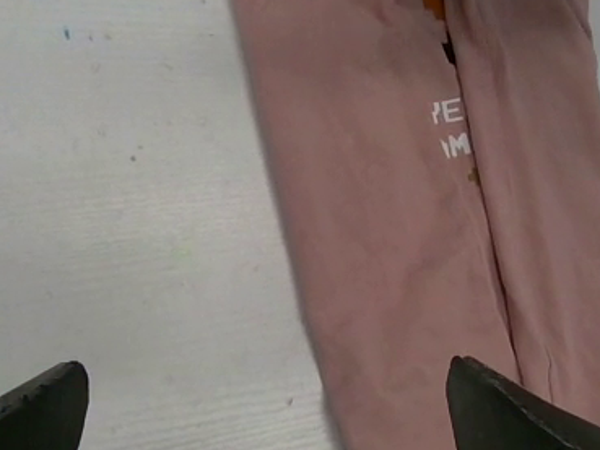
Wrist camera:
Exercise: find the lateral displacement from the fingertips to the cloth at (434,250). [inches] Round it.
3 to the right
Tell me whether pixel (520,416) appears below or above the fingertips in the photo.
below
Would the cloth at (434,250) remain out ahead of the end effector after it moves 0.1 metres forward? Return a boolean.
true
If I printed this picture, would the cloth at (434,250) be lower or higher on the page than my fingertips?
higher
